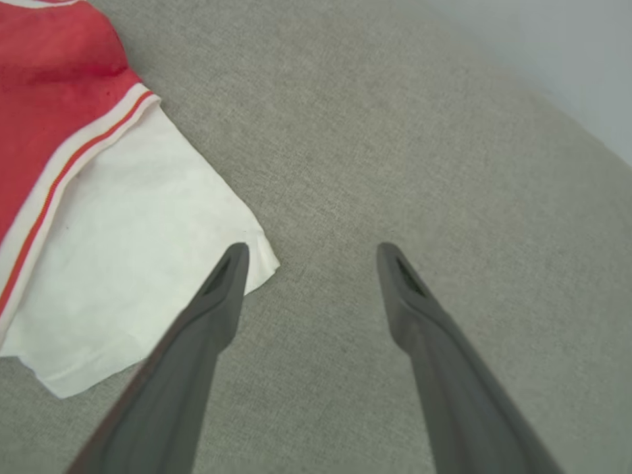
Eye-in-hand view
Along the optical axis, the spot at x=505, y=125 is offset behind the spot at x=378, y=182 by 45 millimetres.
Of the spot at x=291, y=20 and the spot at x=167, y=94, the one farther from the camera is the spot at x=291, y=20.
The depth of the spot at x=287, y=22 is 228 millimetres.
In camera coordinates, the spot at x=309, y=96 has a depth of 219 millimetres.
